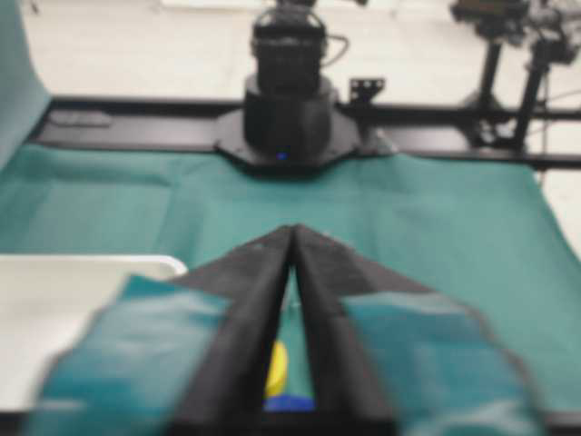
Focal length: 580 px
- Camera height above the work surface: 38.2 cm.
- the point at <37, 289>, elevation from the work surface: 1.5 cm.
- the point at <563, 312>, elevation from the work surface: 0.0 cm.
